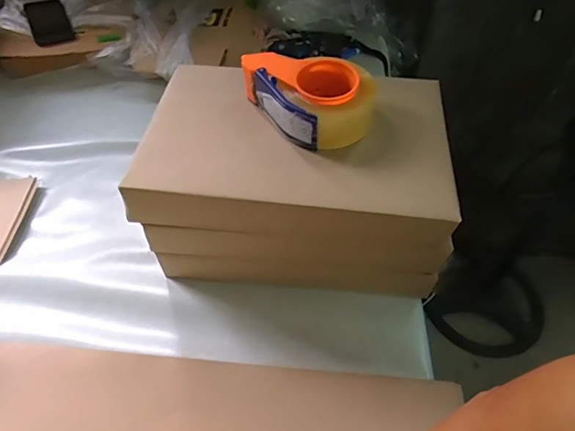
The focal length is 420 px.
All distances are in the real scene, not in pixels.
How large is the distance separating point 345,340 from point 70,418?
36.5 centimetres

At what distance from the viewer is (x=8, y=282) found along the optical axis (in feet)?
2.05

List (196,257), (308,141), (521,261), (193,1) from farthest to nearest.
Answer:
(521,261) → (193,1) → (196,257) → (308,141)

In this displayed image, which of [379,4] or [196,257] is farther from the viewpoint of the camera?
[379,4]

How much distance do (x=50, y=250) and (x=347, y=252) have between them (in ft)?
1.52

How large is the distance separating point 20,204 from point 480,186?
4.508 feet

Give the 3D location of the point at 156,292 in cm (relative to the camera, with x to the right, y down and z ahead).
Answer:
(-19.0, 11.2, 60.9)

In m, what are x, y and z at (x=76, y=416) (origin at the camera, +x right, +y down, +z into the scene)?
(-0.266, 0.254, 0.528)

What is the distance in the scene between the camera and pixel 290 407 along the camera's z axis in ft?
1.72

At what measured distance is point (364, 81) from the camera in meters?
0.53

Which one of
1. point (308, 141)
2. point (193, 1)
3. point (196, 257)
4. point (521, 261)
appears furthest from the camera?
point (521, 261)

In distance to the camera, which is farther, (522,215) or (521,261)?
(521,261)

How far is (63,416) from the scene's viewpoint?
20.79 inches

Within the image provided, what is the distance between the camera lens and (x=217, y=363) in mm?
547

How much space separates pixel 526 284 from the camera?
1.54 meters

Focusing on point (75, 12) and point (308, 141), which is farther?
point (75, 12)

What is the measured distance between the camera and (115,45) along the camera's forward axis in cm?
87.2

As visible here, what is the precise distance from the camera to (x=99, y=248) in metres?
0.66

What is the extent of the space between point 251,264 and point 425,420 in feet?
0.94

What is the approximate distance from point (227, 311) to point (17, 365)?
0.932 feet

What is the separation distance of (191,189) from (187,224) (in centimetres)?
5.3

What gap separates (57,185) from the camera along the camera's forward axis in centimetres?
72.7

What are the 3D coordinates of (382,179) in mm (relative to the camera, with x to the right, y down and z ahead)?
(113, -43, 501)
